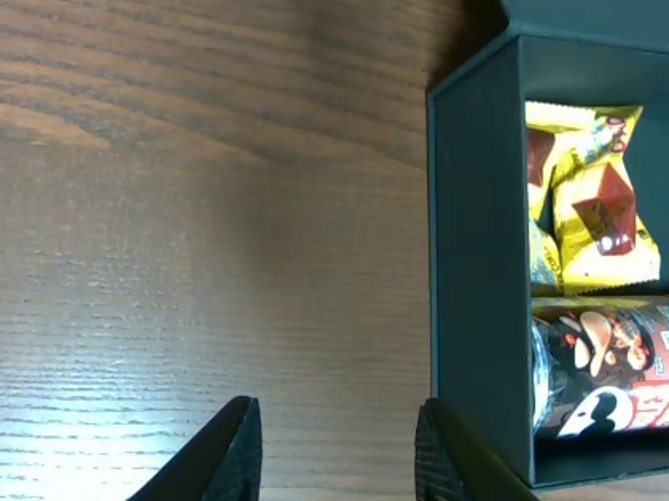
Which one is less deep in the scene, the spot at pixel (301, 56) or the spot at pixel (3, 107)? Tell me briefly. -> Closer: the spot at pixel (3, 107)
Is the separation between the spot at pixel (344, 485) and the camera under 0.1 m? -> No
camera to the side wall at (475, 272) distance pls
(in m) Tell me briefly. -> Maybe 0.235 m.
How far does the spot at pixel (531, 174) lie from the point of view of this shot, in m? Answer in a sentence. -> The camera is 0.257 m from the spot at pixel (531, 174).
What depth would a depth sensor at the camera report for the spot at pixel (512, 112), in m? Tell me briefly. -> Close to 0.207 m.
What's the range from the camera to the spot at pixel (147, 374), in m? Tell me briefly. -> Looks like 0.241 m.
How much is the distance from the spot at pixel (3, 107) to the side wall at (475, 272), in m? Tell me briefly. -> ~0.225 m
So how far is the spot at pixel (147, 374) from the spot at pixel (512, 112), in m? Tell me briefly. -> 0.198 m
